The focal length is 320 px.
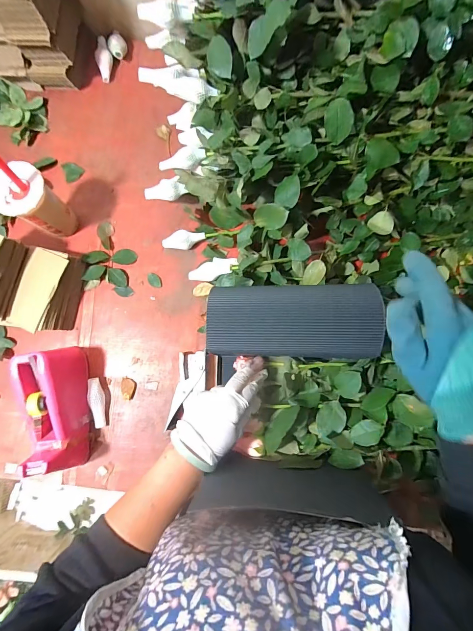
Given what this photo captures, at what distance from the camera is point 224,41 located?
46.2 cm

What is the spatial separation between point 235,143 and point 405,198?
311 mm

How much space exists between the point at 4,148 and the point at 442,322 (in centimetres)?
82.0

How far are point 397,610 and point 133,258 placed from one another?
593 mm

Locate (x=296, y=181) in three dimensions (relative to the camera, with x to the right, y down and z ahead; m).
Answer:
(0.092, -0.205, 0.486)

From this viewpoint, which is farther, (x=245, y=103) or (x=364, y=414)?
(x=245, y=103)

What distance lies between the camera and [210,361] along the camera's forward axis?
56.4cm

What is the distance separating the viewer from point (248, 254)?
57.2 cm

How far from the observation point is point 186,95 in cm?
55.3

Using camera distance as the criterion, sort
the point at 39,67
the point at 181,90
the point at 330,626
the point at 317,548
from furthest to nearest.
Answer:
the point at 39,67 → the point at 181,90 → the point at 317,548 → the point at 330,626

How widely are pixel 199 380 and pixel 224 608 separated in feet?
1.163

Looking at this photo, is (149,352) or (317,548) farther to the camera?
(149,352)

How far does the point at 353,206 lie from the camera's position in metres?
0.559

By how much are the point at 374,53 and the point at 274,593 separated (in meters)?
0.653

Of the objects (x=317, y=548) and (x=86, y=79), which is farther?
(x=86, y=79)

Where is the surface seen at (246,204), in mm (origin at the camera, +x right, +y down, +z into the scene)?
(19, -212, 609)

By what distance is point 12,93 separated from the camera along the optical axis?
0.677 meters

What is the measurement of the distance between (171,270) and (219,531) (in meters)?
0.435

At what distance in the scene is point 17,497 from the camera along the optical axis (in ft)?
3.934

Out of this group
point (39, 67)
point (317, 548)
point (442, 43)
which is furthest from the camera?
point (39, 67)

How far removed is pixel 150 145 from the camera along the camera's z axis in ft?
2.096

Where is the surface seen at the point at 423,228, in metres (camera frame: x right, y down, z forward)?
(0.334, -0.156, 0.568)

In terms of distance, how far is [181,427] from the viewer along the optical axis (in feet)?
1.377
